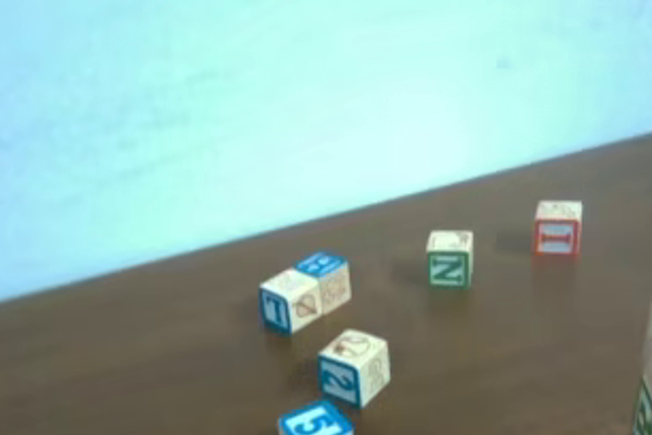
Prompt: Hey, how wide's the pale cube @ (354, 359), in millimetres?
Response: Probably around 45 millimetres.

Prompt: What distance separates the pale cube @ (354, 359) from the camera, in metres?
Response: 0.398 metres.

